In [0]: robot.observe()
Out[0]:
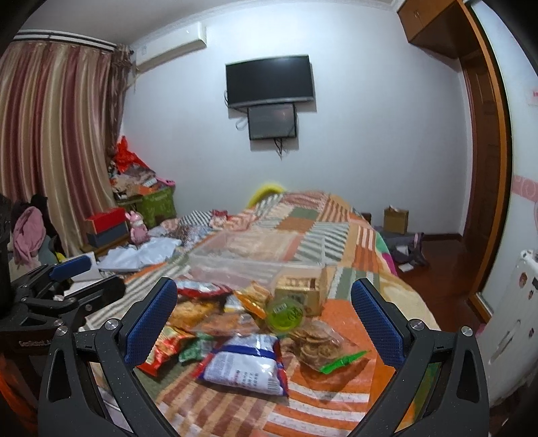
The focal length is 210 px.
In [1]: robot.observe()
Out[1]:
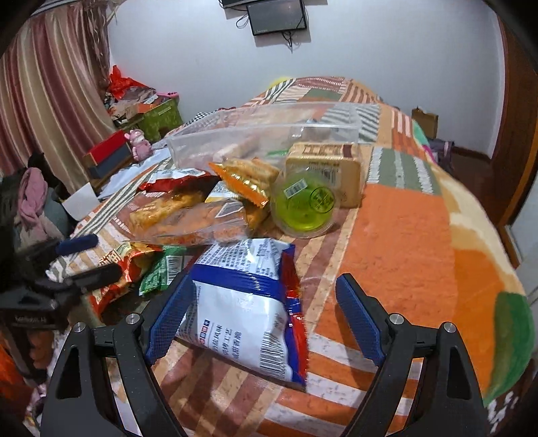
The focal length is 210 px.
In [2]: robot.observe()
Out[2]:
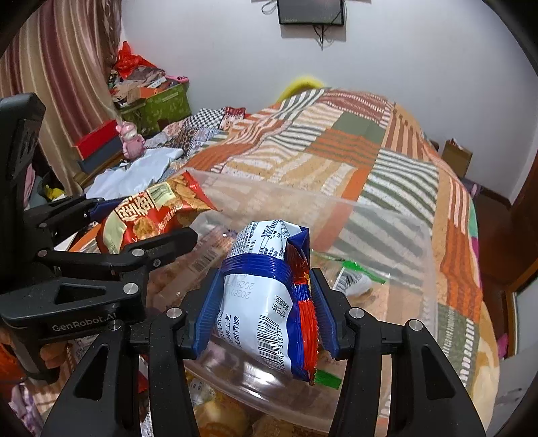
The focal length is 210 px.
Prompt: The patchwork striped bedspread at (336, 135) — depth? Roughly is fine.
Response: 36cm

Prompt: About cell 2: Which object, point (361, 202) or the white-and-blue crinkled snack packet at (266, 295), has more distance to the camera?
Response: Point (361, 202)

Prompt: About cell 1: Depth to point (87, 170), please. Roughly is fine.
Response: 92cm

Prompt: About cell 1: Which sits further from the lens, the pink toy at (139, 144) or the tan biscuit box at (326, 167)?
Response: The pink toy

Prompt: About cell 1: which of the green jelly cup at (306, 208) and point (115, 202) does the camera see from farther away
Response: Point (115, 202)

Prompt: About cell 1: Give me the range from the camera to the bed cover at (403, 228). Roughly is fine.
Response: 16cm

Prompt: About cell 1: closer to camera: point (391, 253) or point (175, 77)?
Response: Point (391, 253)

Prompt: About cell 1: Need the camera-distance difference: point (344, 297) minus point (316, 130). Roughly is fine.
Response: -9cm

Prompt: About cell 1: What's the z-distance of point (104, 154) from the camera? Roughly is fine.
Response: 89cm

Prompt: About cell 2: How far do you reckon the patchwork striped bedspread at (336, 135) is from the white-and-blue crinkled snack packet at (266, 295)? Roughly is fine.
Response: 37cm

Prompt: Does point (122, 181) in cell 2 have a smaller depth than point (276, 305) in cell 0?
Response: No

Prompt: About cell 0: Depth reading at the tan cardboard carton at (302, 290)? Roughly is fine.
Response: 30cm

